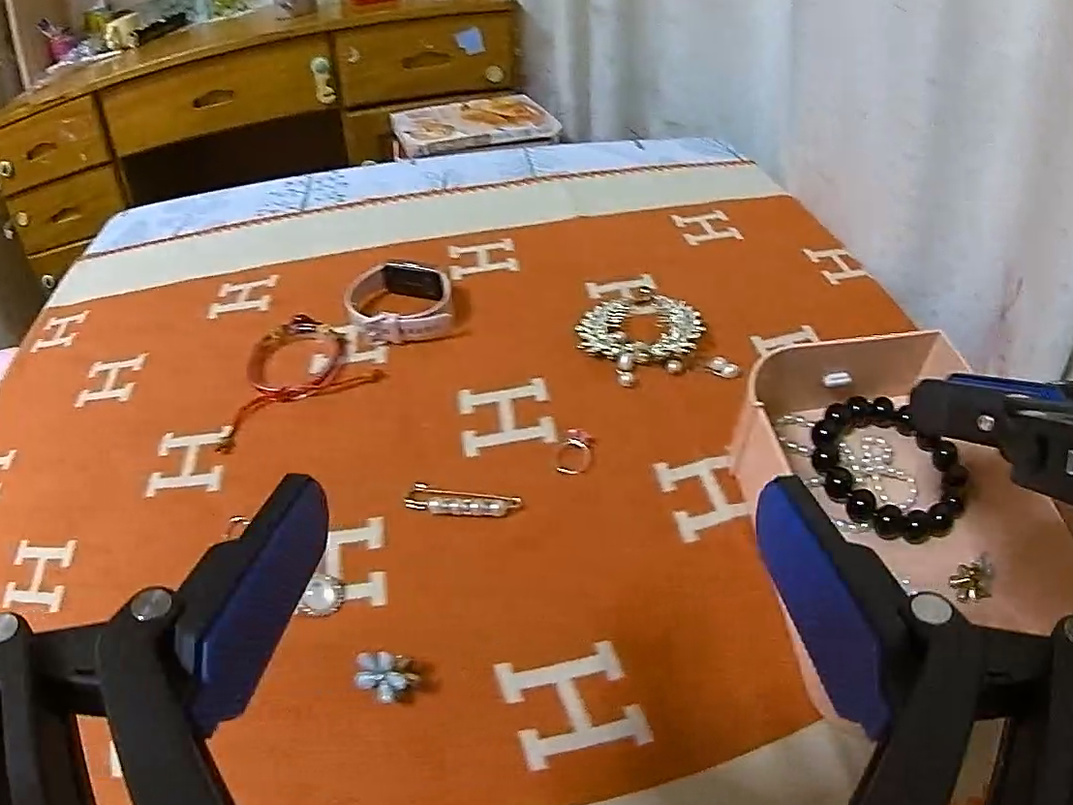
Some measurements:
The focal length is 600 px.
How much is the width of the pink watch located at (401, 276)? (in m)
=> roughly 0.068 m
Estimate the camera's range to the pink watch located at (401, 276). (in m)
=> roughly 0.373 m
